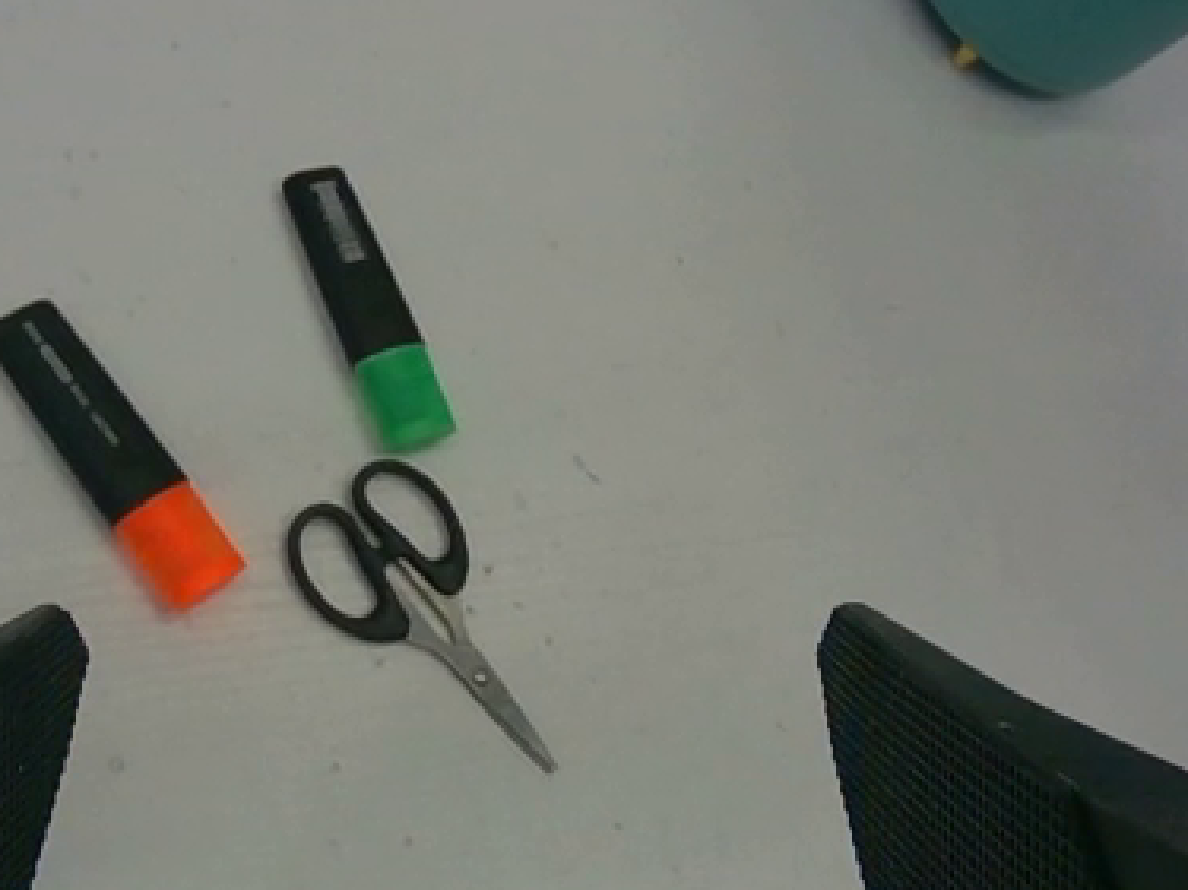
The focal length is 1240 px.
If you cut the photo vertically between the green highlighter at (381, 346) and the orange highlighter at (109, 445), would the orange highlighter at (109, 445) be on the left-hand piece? yes
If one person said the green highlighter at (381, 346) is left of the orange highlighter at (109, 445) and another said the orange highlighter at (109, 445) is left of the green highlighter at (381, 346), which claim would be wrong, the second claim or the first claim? the first claim
